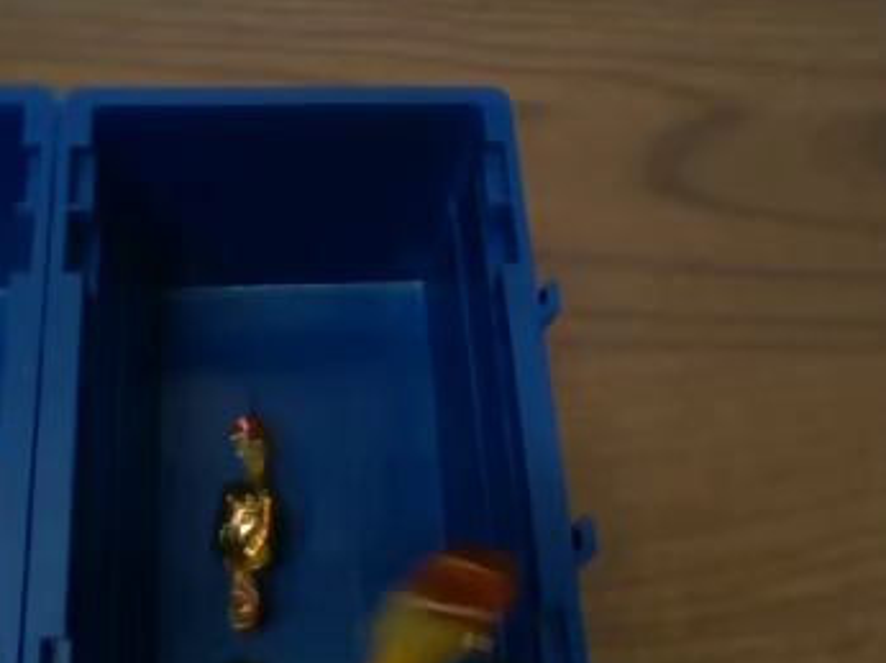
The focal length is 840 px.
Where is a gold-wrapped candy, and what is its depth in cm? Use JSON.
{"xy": [247, 497], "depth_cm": 22.2}
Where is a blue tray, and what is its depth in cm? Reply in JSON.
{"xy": [293, 280], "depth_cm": 25.3}
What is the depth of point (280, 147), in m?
0.20
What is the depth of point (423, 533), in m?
0.23
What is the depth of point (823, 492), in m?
0.26
